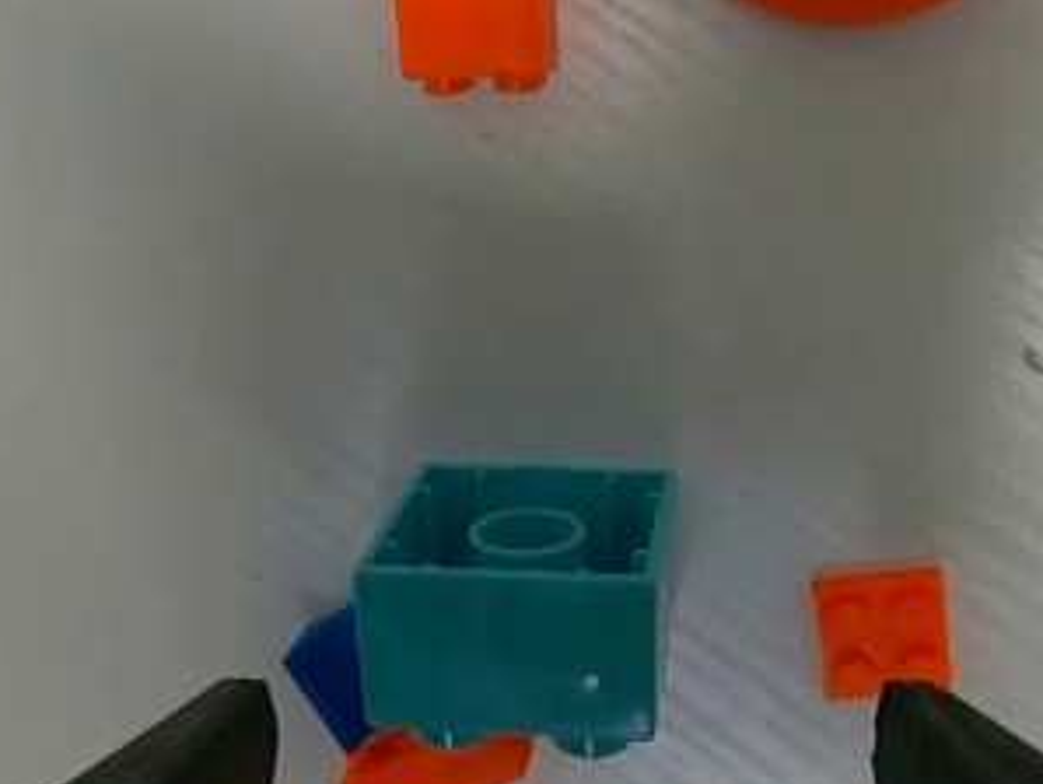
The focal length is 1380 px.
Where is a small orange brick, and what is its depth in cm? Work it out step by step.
Pixel: (887, 617)
Endpoints: (820, 637), (949, 624)
Span in pixels = sqrt((949 - 820)^2 + (637 - 624)^2) = 130 px
True span: about 1.6 cm
Distance from the camera = focal length * true span / span in pixels = 1380 * 1.6 / 130 = 17.0 cm
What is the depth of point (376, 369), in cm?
16.6
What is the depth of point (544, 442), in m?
0.17
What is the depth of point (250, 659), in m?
0.18
